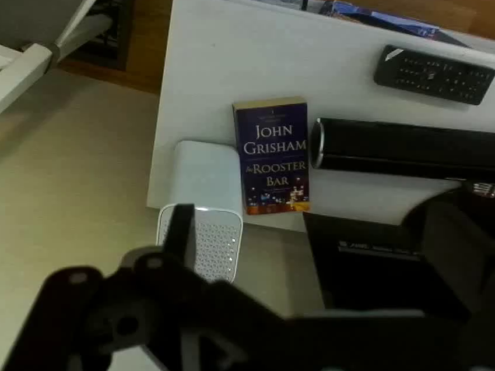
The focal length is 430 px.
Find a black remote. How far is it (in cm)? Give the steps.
Location: (434, 75)
Edges: (377, 63), (488, 89)
Span in pixels = sqrt((488 - 377)**2 + (89 - 63)**2) = 114 px
Real span ~ 16.7 cm
Depth = focal length * real span / span in pixels = 430 * 16.7 / 114 = 63.0 cm
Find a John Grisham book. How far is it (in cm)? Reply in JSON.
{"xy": [273, 155], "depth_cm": 66.9}
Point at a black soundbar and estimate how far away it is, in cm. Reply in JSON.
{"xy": [456, 149], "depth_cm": 61.8}
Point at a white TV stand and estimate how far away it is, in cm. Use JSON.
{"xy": [217, 42], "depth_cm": 60.0}
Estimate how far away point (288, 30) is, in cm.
59.2
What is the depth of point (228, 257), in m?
0.538
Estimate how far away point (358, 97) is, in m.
0.638
